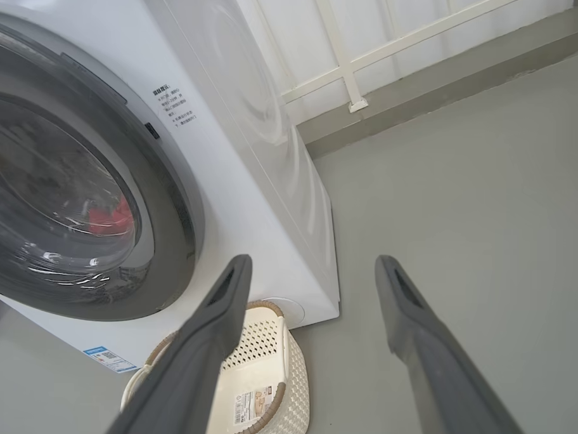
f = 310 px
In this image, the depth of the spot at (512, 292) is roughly 49.2 cm.
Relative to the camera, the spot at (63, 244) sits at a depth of 58.4 cm.
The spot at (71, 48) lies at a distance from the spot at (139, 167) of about 14.2 cm.
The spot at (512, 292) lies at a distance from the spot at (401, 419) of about 27.1 cm.
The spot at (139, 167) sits 37.6 cm from the camera.
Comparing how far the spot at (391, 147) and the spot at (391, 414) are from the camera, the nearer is the spot at (391, 414).
